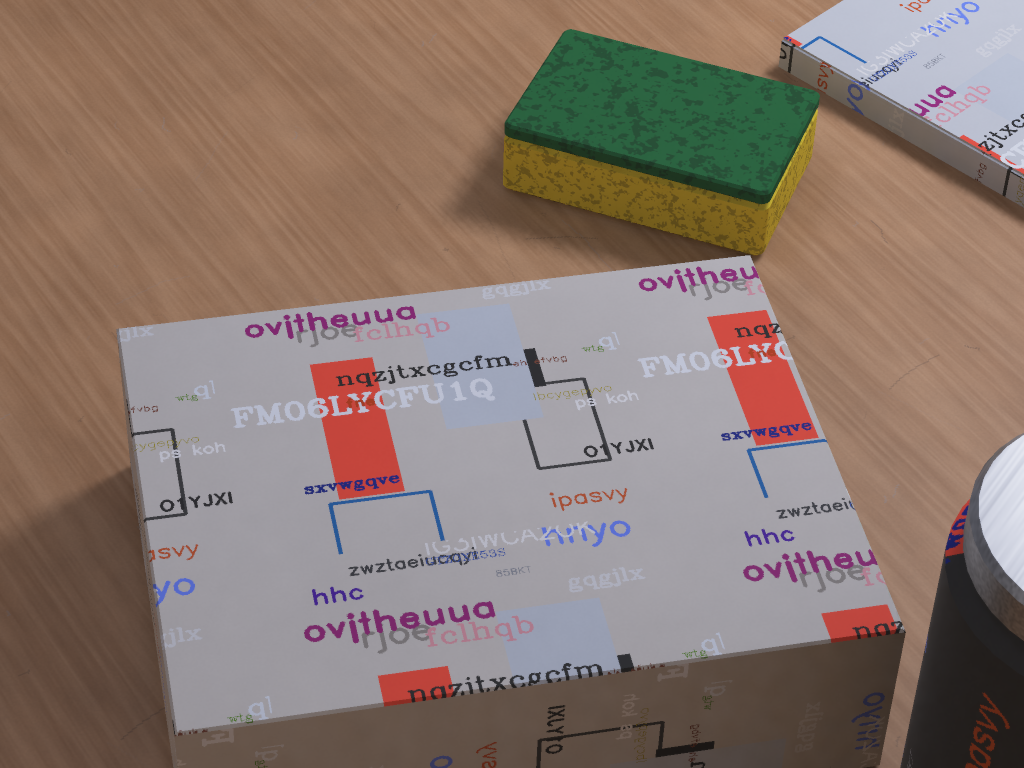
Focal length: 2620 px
the spot at (870,605) camera depth - 742 mm.
spatial distance the box at (504,533) to the spot at (962,653) - 156 mm.
true distance the spot at (870,605) to the sponge at (660,141) - 255 mm.
larger camera distance the spot at (962,653) or the sponge at (660,141) - The sponge at (660,141).
the spot at (843,64) vs the spot at (612,335) depth delta - 187 mm.
farther from viewpoint the spot at (962,456) vs the spot at (839,635) - The spot at (962,456).
